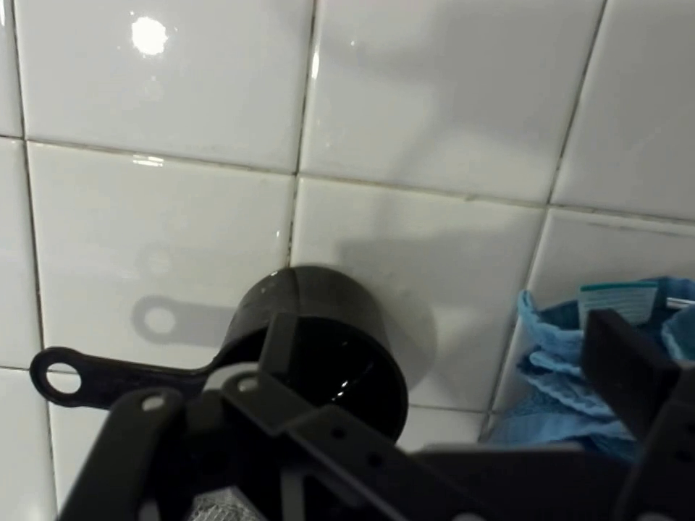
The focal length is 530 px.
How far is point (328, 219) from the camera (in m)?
0.232
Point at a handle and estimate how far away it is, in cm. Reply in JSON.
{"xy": [111, 377], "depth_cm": 18.8}
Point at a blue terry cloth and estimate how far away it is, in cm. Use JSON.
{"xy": [562, 413], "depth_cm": 22.3}
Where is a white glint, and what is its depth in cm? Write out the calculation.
Pixel: (150, 37)
Edges: (132, 36), (167, 36)
Size in the image = 167 − 132 = 35 px
Actual size ≈ 1.3 cm
Depth = focal length × actual size / size in the image = 530 × 1.3 / 35 = 19.7 cm
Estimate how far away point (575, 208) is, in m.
0.234
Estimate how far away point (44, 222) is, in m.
0.229
